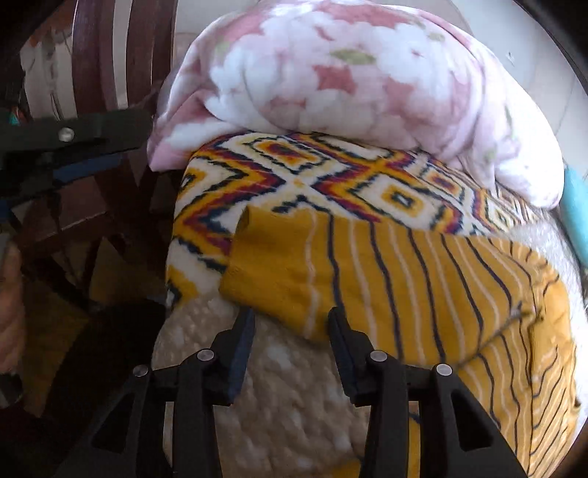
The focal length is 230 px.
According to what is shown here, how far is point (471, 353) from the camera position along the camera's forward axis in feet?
0.41

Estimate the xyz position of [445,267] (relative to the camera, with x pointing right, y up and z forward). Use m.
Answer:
(0.142, -0.013, 0.170)

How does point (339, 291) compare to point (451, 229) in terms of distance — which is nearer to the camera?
point (339, 291)

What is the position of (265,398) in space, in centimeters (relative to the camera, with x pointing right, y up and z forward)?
(-1.3, -7.9, 10.4)

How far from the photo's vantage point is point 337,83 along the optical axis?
20.3 centimetres

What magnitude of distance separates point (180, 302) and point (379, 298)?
0.14 meters

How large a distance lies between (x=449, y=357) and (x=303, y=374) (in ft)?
0.37

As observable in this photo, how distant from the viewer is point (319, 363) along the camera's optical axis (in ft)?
0.39

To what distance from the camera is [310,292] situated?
0.458ft

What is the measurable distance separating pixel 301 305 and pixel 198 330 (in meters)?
0.06

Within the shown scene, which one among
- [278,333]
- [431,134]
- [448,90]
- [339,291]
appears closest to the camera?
[278,333]

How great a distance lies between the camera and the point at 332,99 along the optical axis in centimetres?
21.9

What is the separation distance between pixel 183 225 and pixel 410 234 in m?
0.20

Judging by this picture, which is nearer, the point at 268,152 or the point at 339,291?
the point at 339,291

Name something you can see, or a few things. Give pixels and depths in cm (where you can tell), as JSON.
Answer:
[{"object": "bumpy cream cover", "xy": [294, 396], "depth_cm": 10.6}, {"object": "dark wood chair", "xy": [110, 74]}, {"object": "rug", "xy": [330, 176], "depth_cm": 23.8}]

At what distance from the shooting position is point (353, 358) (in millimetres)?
77

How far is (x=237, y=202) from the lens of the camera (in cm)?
18.6

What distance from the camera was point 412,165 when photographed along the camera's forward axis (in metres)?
0.28
